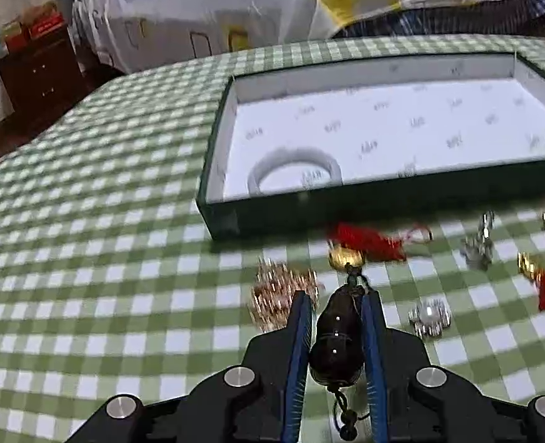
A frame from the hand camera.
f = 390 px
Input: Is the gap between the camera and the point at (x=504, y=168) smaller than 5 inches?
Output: no
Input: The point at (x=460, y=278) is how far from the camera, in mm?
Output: roughly 204 millimetres
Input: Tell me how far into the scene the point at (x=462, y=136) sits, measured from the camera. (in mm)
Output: roughly 302 millimetres
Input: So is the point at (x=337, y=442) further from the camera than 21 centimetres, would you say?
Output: no
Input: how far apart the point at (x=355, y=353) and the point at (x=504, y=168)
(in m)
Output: roughly 0.183 metres
